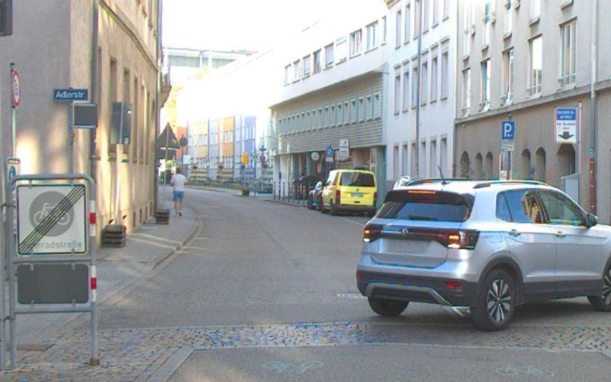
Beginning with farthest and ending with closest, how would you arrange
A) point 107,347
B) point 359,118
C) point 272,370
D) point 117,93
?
1. point 359,118
2. point 117,93
3. point 107,347
4. point 272,370

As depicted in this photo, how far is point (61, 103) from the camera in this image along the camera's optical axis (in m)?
22.6

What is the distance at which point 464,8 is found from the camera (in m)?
43.5

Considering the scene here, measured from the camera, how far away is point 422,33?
51.8 m

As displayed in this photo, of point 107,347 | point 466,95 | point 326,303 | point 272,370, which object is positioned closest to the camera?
point 272,370

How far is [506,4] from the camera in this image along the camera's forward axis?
36.4 meters

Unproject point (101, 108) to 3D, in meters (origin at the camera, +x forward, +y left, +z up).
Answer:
(26.76, 4.27, 1.66)

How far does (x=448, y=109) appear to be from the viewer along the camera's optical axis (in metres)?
46.2

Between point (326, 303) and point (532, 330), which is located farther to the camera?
point (326, 303)

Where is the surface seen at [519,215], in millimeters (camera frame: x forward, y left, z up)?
(13820, -2421, -265)

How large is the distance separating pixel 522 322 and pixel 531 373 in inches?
138

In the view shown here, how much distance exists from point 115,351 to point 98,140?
1342 centimetres

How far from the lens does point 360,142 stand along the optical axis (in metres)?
65.2

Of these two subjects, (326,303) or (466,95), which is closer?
(326,303)

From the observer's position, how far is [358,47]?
6781 centimetres

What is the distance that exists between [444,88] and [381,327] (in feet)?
113

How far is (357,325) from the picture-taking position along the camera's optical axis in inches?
535

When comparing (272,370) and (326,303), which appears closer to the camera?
(272,370)

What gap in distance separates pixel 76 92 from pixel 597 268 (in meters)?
11.0

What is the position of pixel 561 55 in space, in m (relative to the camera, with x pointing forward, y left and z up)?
(29.94, -6.29, 3.20)

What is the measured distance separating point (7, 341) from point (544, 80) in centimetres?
2092

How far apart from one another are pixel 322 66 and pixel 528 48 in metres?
43.8

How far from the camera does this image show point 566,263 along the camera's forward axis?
14.2 metres
